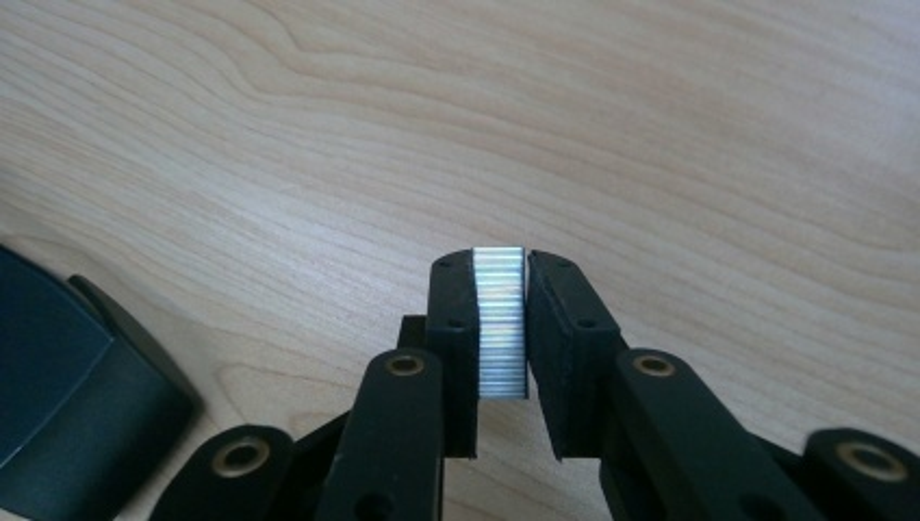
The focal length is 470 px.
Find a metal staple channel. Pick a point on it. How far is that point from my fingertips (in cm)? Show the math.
Where the fingertips would meet: pixel (496, 287), depth ≈ 11.2 cm
Metal staple channel: pixel (495, 261), depth ≈ 10.7 cm
Forward = object depth - fingertip depth = 10.7 - 11.2 = -0.5 cm
Right of the fingertips ≈ -0.1 cm
Down from the fingertips ≈ -0.6 cm
Distance = sqrt(forward^2 + right^2 + down^2) = sqrt((-0.5)^2 + (-0.1)^2 + (-0.6)^2) = 0.8 cm
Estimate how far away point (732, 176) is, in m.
0.157
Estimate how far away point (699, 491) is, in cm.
4.7
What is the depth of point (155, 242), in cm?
15.8
